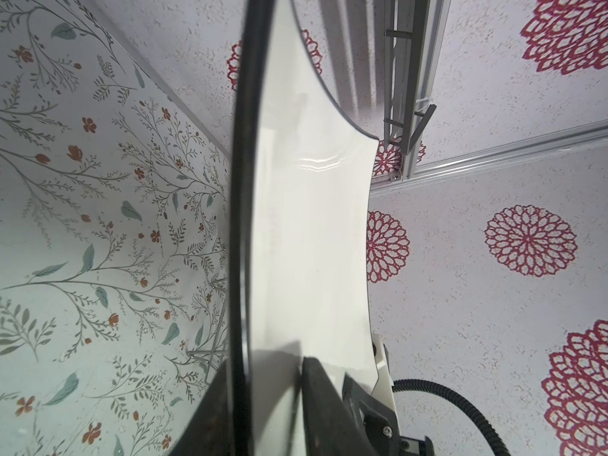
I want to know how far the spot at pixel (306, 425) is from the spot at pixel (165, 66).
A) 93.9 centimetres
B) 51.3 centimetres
B
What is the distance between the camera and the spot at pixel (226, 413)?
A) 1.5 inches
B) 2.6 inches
B
